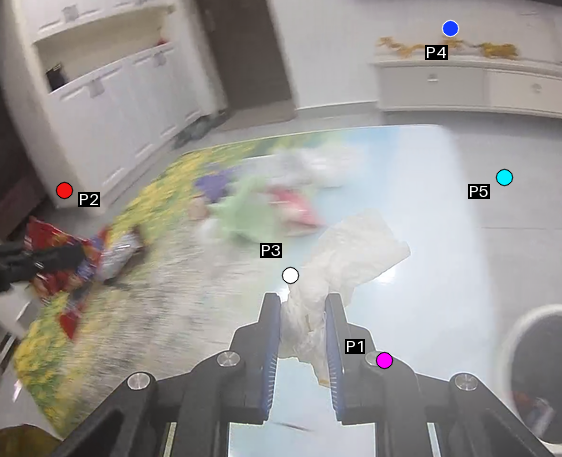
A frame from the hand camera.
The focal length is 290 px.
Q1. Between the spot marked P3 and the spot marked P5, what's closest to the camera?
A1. The spot marked P3.

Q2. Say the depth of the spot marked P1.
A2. 0.08 meters.

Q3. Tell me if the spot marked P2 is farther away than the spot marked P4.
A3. Yep.

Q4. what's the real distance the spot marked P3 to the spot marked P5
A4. 1.17 meters.

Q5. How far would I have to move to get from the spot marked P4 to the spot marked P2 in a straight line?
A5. 2.88 meters.

